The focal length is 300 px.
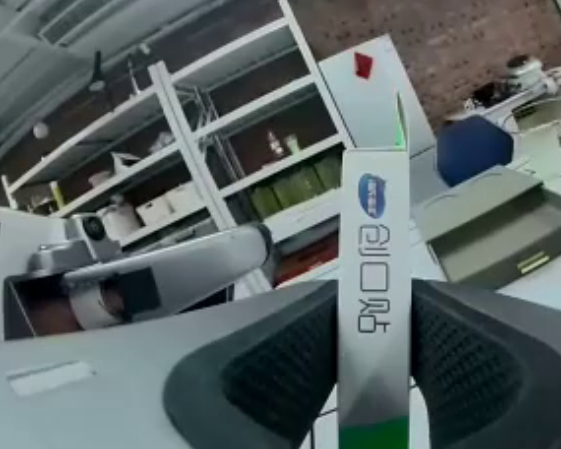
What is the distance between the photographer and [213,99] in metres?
2.590

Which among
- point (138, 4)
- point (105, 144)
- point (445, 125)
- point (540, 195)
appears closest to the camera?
point (540, 195)

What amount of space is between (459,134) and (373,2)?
1653 mm

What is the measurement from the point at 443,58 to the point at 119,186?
307.8 centimetres

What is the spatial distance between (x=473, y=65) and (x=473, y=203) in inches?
97.42

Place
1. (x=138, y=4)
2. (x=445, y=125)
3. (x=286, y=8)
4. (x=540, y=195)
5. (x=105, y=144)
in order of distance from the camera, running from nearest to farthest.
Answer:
(x=540, y=195)
(x=286, y=8)
(x=138, y=4)
(x=445, y=125)
(x=105, y=144)

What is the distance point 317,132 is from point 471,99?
1.365m

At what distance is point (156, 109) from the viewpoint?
97.60 inches

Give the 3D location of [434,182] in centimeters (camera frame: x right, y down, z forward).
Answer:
(105.5, -25.6, 187.7)

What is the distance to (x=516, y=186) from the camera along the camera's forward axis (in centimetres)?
43.4

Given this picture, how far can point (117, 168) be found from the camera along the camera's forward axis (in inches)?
96.87

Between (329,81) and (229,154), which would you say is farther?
(229,154)

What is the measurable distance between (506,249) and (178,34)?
3082 mm

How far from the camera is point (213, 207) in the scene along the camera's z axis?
7.077 ft

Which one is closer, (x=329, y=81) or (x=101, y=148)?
(x=329, y=81)

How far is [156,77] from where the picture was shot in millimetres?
1964

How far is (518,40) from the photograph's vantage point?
1.834 metres

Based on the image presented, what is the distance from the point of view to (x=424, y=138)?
5.881ft

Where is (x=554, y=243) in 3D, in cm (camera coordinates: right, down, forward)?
(35.9, 5.2, 30.3)

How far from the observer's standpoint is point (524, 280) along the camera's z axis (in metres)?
0.326

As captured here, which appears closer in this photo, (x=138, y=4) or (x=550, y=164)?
(x=550, y=164)

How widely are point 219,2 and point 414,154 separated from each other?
217.2cm

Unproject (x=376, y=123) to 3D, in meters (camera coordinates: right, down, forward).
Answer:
(0.624, -0.660, 1.821)
